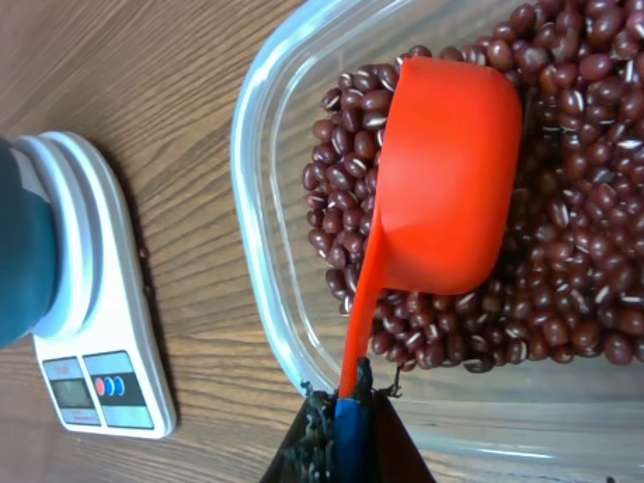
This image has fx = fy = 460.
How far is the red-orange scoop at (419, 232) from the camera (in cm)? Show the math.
Real size ≈ 3.0 cm
Edge pixels: (372, 224), (499, 248)
Size in pixels = √((499 - 372)² + (248 - 224)²) = 129 px
Distance = focal length · real size / size in pixels = 460 · 3.0 / 129 = 10.7 cm
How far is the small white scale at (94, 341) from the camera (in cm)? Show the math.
Real size ≈ 21.3 cm
Edge pixels: (47, 134), (117, 434)
Size in pixels = √((117 - 47)² + (434 - 134)²) = 308 px
Distance = focal length · real size / size in pixels = 460 · 21.3 / 308 = 31.8 cm
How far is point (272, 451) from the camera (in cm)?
25.1
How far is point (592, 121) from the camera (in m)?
0.11
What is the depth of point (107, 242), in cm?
28.5
